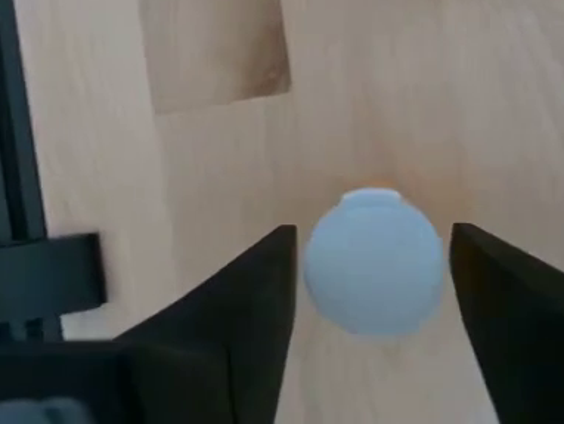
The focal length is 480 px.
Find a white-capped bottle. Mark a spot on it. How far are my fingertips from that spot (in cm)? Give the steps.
Where the fingertips would meet: at (374, 241), depth: about 10.9 cm
White-capped bottle: at (372, 260), depth: about 8.3 cm
Ahead = object depth - fingertip depth = 8.3 - 10.9 = -2.6 cm
Right of the fingertips: about -0.3 cm
Down from the fingertips: about -0.1 cm
Distance = sqrt(ahead^2 + right^2 + down^2) = sqrt((-2.6)^2 + (-0.3)^2 + (-0.1)^2) = 2.6 cm
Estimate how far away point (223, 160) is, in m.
0.150
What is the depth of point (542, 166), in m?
0.139
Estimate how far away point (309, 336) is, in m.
0.148
